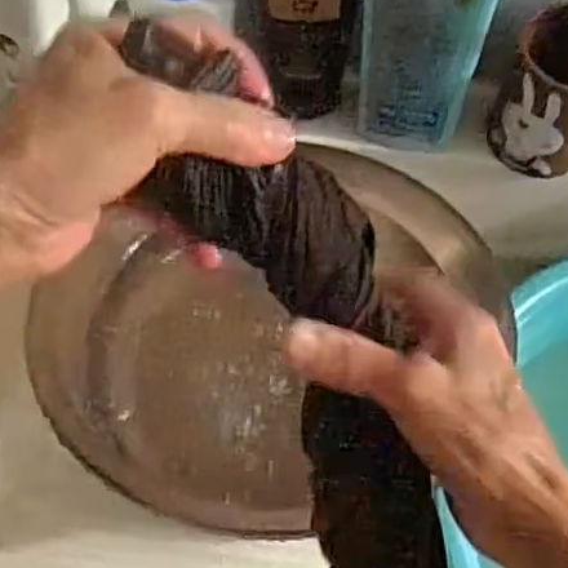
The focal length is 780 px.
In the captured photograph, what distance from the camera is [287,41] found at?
54.9cm

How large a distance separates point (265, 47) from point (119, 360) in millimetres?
242

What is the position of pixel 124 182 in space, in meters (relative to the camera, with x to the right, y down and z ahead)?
(-0.051, -0.033, 0.253)

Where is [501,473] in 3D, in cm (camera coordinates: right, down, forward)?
(7.4, 6.4, 26.9)

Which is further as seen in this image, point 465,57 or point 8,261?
point 465,57

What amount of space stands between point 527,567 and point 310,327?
0.365 ft

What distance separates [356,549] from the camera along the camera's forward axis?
31.3cm

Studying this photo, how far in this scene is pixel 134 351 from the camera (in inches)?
21.86

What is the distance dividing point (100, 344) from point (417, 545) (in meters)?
0.30

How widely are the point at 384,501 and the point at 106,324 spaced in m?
0.30

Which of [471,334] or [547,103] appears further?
[547,103]

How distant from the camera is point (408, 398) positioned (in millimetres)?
281

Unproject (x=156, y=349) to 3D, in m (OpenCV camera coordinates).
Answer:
(-0.089, 0.045, 0.558)

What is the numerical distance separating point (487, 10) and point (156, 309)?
0.31 metres

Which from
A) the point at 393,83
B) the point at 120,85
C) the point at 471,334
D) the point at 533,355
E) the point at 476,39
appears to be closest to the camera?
the point at 120,85

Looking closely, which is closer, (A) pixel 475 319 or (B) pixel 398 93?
(A) pixel 475 319

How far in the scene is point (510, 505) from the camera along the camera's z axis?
26.8 cm

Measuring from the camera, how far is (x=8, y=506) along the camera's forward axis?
53.7 cm

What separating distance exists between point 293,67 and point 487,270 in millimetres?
204

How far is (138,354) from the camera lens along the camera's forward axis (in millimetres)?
555

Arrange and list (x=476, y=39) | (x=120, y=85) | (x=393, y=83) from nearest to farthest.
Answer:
1. (x=120, y=85)
2. (x=476, y=39)
3. (x=393, y=83)

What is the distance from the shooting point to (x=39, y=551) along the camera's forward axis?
0.53m

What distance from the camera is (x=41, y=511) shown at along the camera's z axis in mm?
541
